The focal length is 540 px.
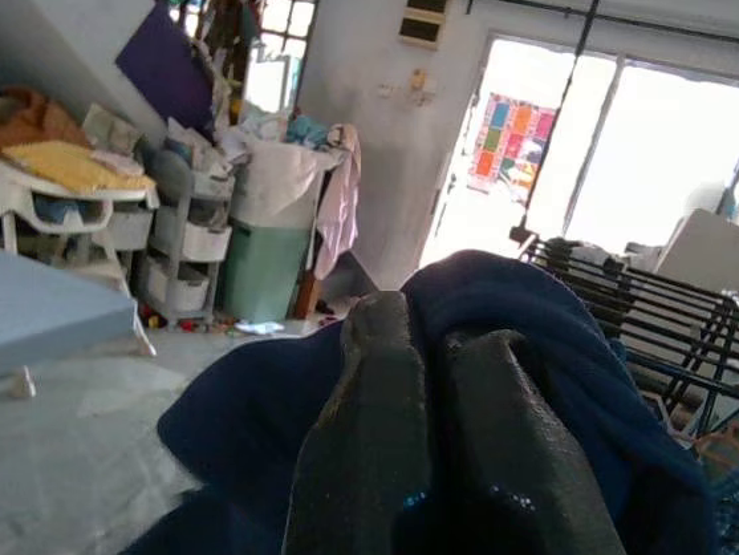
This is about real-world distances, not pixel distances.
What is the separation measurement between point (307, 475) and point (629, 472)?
0.059 metres

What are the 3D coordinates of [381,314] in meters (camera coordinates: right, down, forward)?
(0.002, 0.006, 0.091)

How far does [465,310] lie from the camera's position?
9.3 centimetres

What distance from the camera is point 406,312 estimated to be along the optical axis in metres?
0.093

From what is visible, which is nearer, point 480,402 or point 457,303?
point 480,402

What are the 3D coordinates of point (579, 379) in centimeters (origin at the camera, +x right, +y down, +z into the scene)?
(3.7, 1.8, 9.2)

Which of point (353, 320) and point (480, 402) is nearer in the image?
point (480, 402)

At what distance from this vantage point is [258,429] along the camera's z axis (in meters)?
0.111

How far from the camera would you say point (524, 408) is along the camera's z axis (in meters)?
0.064

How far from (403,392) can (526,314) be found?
0.036 meters

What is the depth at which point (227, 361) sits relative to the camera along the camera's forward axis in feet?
0.398

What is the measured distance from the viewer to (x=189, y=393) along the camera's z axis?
122 mm

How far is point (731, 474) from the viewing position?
707 millimetres

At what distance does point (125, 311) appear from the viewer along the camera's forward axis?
806mm

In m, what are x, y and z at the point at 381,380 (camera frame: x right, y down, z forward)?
(0.002, 0.013, 0.069)

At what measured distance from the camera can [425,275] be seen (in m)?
0.105

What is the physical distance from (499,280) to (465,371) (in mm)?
30

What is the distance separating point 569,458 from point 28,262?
3.221 ft

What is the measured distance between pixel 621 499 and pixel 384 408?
0.174 ft

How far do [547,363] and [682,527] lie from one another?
1.31 inches
